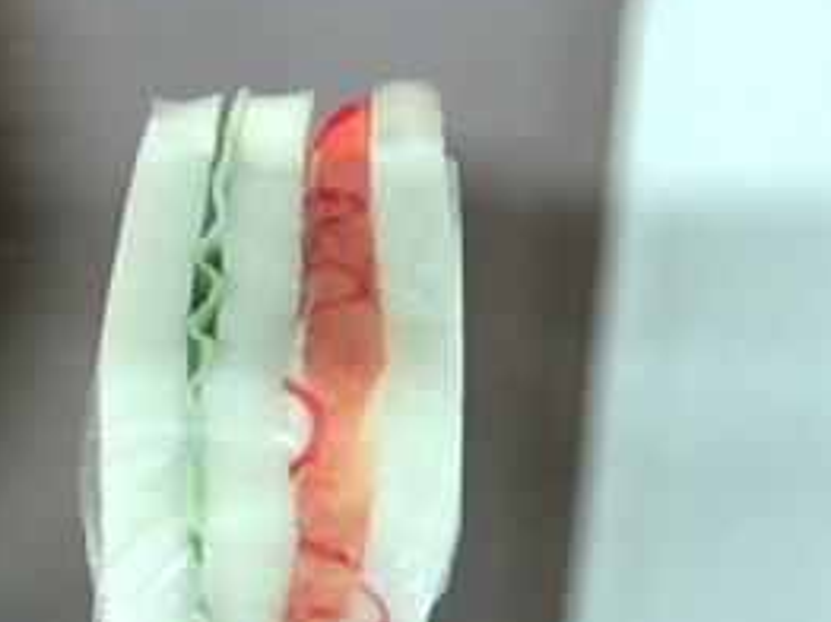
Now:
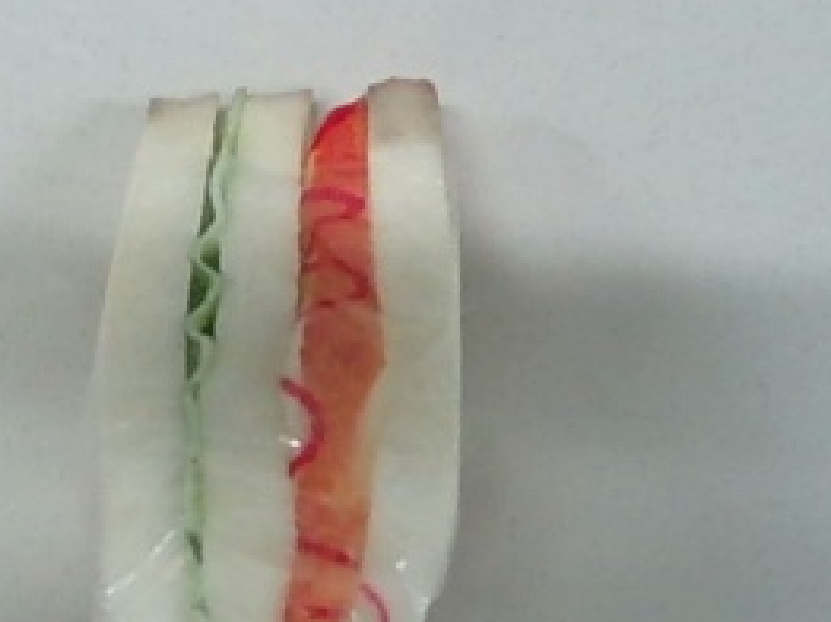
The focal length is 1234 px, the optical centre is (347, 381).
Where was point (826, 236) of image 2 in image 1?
out of view
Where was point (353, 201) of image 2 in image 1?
moved
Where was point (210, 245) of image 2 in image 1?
moved
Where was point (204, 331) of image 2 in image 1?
moved
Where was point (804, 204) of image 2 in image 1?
out of view
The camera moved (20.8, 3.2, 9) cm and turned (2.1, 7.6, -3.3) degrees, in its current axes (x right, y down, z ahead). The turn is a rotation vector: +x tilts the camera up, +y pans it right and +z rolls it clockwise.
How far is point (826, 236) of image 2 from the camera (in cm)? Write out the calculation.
In image 1: out of view, so can't triangulate
Depth ≈ 21.9 cm
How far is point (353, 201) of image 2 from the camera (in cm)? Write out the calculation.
In image 1: it moved, so can't triangulate
Depth ≈ 18.1 cm
